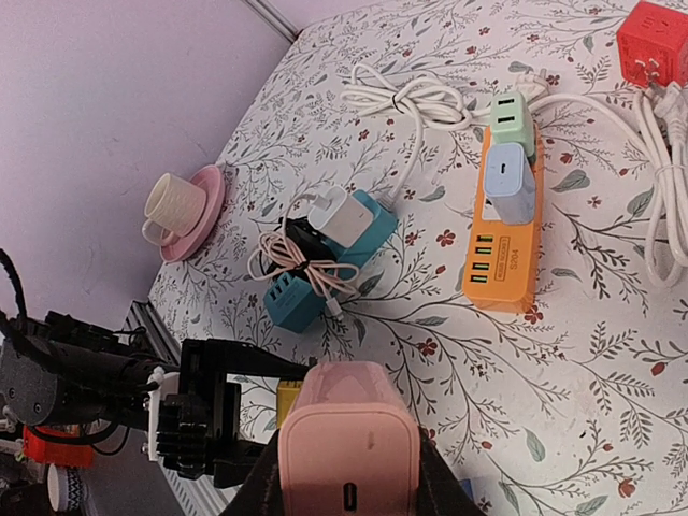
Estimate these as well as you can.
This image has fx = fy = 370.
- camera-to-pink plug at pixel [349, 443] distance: 6.3cm
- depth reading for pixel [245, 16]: 70.6cm
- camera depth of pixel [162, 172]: 70.1cm
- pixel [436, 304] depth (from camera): 29.4cm
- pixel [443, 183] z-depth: 33.8cm
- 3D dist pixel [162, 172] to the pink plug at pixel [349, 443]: 77.7cm
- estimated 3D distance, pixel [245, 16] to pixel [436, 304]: 78.7cm
